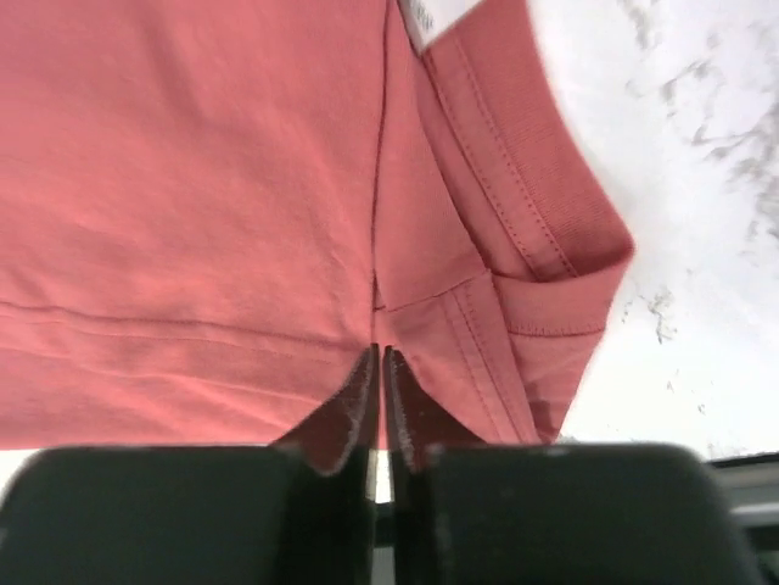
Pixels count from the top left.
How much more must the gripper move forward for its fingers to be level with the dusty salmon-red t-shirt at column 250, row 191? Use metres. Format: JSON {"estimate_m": 0.043}
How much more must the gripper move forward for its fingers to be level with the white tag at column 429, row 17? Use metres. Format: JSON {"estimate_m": 0.052}
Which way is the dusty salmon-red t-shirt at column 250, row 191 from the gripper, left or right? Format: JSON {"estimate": "left"}
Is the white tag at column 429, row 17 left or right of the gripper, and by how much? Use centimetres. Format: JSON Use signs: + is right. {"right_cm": 1.3}
